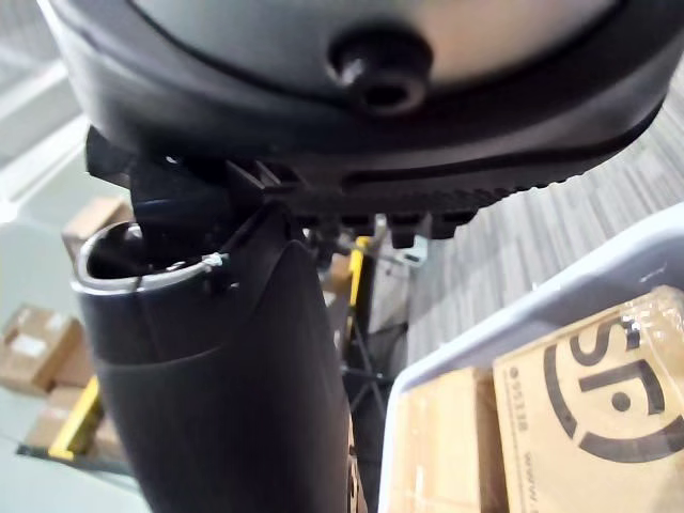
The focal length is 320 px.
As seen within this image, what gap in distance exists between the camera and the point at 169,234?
2.45 inches

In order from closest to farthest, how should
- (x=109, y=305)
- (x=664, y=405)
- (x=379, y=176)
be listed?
(x=109, y=305) → (x=379, y=176) → (x=664, y=405)

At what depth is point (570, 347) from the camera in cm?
20.0

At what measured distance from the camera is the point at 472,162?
0.207 feet

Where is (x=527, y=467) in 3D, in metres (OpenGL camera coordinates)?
(0.112, -0.129, -0.202)

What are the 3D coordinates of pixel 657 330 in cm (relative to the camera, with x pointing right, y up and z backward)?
(15.7, -3.6, -16.3)

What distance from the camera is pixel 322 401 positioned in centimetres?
7.3

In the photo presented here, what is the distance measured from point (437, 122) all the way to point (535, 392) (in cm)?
21.9

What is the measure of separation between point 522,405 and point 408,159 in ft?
0.727

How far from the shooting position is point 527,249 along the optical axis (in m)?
0.957

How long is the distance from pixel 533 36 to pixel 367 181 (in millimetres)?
36

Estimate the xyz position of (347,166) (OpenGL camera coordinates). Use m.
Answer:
(0.000, 0.018, -0.062)

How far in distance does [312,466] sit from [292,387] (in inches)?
0.77

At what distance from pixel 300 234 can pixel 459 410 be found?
0.230m

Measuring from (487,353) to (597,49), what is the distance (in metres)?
0.245

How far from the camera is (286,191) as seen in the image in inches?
2.99

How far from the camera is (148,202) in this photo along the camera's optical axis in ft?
0.198

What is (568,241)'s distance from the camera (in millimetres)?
842

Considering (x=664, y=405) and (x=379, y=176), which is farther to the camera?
(x=664, y=405)

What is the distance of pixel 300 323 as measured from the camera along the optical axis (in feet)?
0.226

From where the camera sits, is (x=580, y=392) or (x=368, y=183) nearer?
(x=368, y=183)

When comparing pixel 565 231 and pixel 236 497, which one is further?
pixel 565 231

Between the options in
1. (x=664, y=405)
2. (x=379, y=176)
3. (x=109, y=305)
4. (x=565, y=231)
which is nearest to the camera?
(x=109, y=305)
